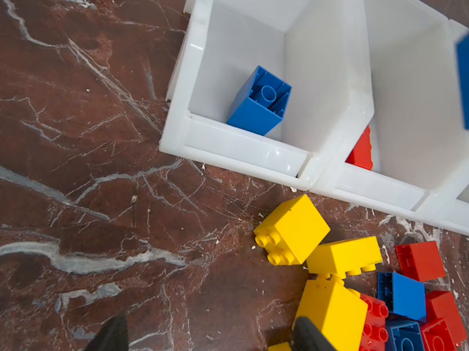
If the gripper pushed the yellow lego at (293, 230) sideways away from itself, which way would the yellow lego at (293, 230) slide, right or left, from the camera's view? Right
If the arm slides the red lego at (419, 257) to the left in the image, does that move it away from or toward the yellow lego at (293, 230)? Toward
Suppose a robot labels objects in order along a horizontal pass, and the blue lego at (257, 109) gets an earlier label than the red lego at (419, 257). Did it start at the left or right? Left
Cropping in from just one edge, from which edge, top or bottom, would the red lego at (419, 257) survive longer than the blue lego at (257, 109)? Top
